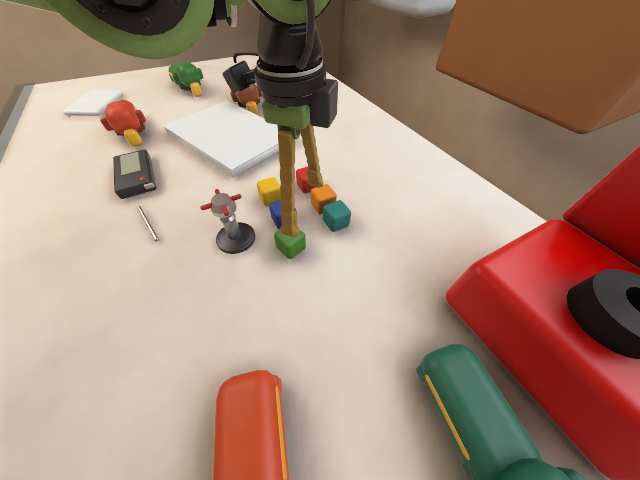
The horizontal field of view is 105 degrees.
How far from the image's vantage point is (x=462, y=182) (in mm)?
650

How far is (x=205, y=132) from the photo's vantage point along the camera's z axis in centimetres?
73.3

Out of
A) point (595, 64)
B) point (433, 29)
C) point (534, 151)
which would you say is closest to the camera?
point (595, 64)

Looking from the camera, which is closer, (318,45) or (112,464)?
(318,45)

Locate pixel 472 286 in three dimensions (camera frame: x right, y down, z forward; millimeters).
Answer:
(224, 68, 361)

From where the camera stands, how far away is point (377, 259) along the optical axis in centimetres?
49.5

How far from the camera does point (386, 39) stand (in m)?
2.097

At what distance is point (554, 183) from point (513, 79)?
34.74 inches

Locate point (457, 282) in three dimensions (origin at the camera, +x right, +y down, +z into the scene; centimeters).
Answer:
(22.0, 6.8, 39.3)

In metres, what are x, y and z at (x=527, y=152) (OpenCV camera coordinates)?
(1.259, -0.531, 1.491)

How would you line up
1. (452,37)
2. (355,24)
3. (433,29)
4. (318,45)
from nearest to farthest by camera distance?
(318,45) → (452,37) → (433,29) → (355,24)

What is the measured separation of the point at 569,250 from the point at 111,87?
1500mm

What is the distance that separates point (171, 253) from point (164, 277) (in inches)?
2.18

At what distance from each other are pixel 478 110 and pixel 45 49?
3.010 meters

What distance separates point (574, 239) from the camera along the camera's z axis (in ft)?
1.242

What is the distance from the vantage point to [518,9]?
2.683ft

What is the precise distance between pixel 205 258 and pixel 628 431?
0.614m

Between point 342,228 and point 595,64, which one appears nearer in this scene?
point 342,228

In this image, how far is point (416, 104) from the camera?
2067 millimetres

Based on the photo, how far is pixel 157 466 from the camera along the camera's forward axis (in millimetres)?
301

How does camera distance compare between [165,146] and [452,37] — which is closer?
[165,146]

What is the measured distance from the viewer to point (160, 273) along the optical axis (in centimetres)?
46.7

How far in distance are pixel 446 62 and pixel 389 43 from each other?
133.0 centimetres
